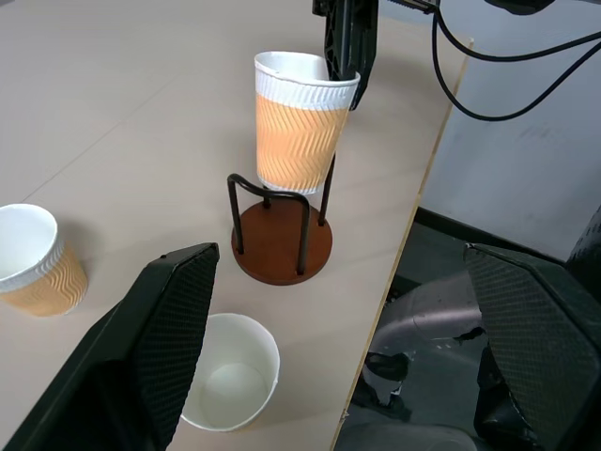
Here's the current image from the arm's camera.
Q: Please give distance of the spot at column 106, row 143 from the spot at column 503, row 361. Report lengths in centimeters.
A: 50.3 centimeters.
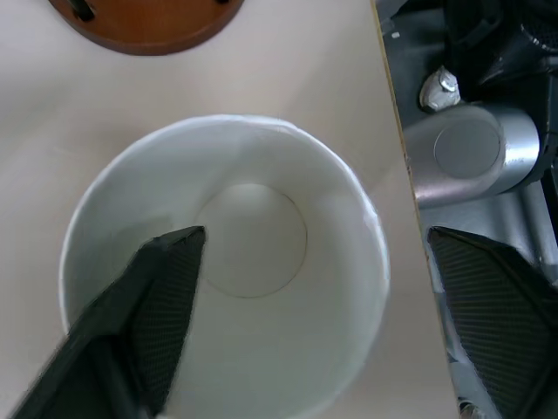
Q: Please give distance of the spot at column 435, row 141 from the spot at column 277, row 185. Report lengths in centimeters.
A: 24.6 centimeters.
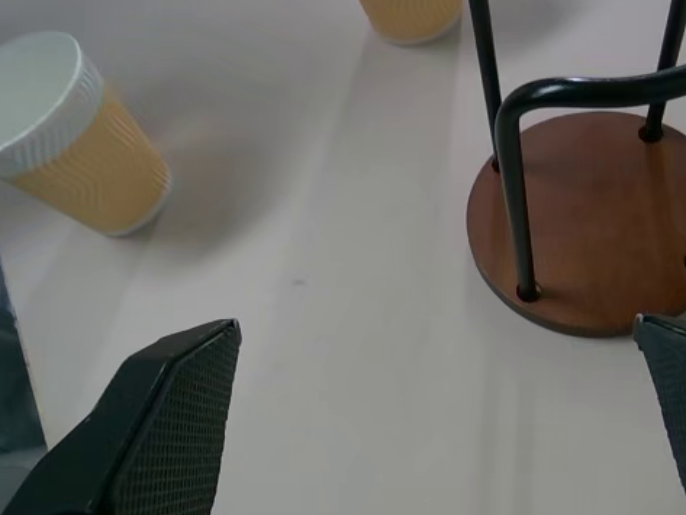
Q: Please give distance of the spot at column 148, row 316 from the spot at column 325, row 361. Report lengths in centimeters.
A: 10.0 centimeters.
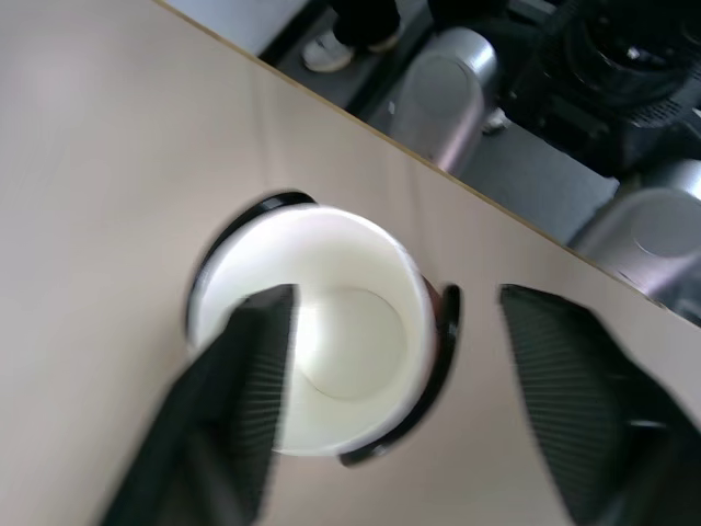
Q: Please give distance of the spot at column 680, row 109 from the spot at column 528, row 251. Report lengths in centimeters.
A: 23.7 centimeters.
